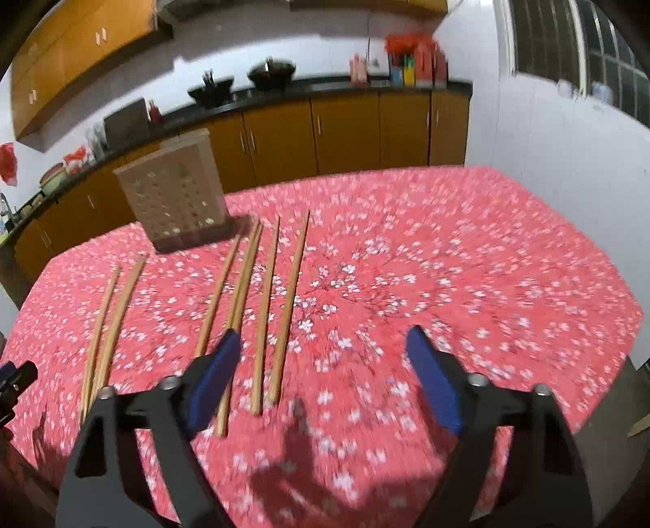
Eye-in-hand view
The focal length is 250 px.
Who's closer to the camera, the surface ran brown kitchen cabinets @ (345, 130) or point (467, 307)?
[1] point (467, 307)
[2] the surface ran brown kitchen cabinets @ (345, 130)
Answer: [1]
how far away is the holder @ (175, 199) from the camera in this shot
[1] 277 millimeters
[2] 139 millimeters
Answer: [1]
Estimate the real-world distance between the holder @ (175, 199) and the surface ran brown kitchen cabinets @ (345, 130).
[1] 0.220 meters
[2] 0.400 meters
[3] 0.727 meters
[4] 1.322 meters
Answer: [4]
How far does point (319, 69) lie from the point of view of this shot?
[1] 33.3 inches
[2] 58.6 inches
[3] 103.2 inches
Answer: [2]
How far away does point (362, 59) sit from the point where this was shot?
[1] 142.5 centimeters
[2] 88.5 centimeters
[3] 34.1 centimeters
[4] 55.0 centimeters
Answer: [1]
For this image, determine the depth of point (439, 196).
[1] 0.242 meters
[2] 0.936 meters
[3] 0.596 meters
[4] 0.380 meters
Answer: [4]
